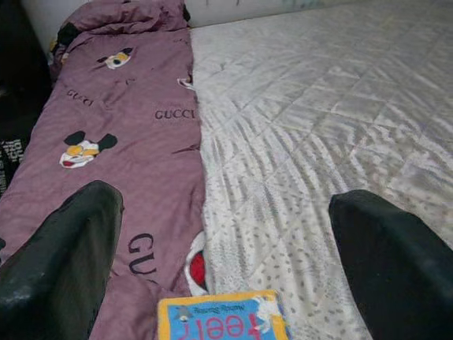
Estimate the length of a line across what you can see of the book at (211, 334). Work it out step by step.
True span ≈ 16.6 cm
Endpoints: (158, 334), (289, 334)
Span in the image = 289 - 158 = 131 px
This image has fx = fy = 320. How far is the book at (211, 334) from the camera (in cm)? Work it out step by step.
Depth = focal length · true span / span in the image = 320 · 16.6 / 131 = 40.5 cm
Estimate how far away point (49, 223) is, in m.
0.072
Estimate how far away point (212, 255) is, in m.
0.513
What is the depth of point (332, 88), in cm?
82.4
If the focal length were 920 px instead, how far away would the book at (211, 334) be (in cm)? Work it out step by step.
Depth = focal length · true span / span in the image = 920 · 16.6 / 131 = 116.6 cm
